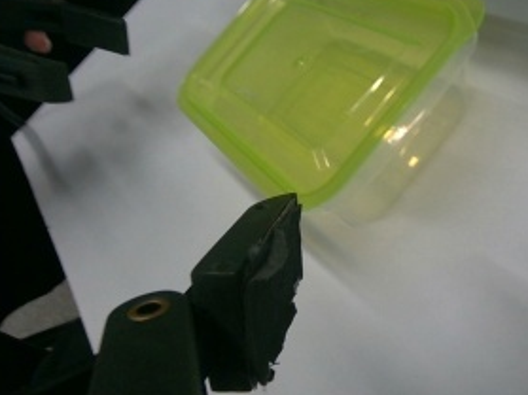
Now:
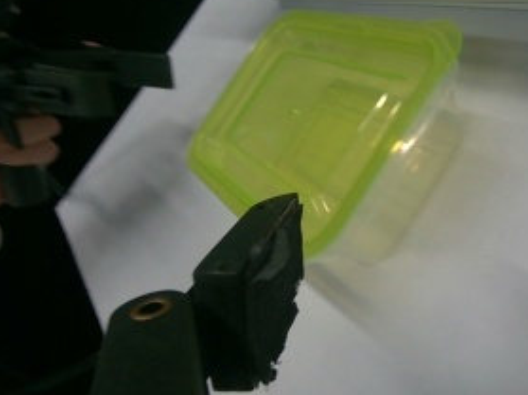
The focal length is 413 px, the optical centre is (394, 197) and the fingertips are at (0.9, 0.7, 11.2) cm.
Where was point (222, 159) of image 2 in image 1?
[214, 103]
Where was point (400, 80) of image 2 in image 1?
[415, 46]
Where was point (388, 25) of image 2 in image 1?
out of view
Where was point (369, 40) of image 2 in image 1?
[389, 0]
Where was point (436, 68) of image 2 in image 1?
[454, 40]
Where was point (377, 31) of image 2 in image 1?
out of view
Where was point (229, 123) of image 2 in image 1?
[226, 67]
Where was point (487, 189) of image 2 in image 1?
[485, 166]
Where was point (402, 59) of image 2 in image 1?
[421, 23]
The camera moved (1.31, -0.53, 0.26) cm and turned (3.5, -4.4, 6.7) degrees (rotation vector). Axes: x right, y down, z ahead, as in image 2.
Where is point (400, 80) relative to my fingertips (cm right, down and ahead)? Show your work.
Same point in image 1: (415, 46)
Lens distortion: small
Without the rotation = (415, 46) rotated by (-3.5, 4.4, -6.7) degrees = (430, 70)
Disparity in x = 430 - 400 = 30 px
Pixels from centre = 430 - 394 = 36 px
Depth = (focal length * move right - pixels from centre * move ahead) / disparity = (413 * 1.31 - 36 * 0.26) / 30 = (541.03 - 9.36) / 30 = 531.67 / 30 = 17.7 cm
Right of the camera = (x - centre x) * depth / focal length = (400 - 394) * 17.7 / 413 = 0.3 cm
Down from the camera = (y - centre y) * depth / focal length = (80 - 197) * 17.7 / 413 = -5.0 cm
Offset = (right, down, depth) - fingertips = (0.3, -5.0, 17.7) - (0.9, 0.7, 11.2) = (-0.6, -5.7, 6.5) cm
If I closed now, would that point be between the fingertips? no
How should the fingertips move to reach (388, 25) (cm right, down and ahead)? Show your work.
Same point in image 1: out of view, so can't triangulate
Estimated depth ≈ 18.3 cm
Right of the camera = (x - centre x) * depth / focal length = (388 - 394) * 18.3 / 413 = -0.3 cm
Down from the camera = (y - centre y) * depth / focal length = (25 - 197) * 18.3 / 413 = -7.6 cm
Offset = (right, down, depth) - fingertips = (-0.3, -7.6, 18.3) - (0.9, 0.7, 11.2) = (-1.2, -8.3, 7.1) cm
If I closed now, would that point be between the fingertips? no
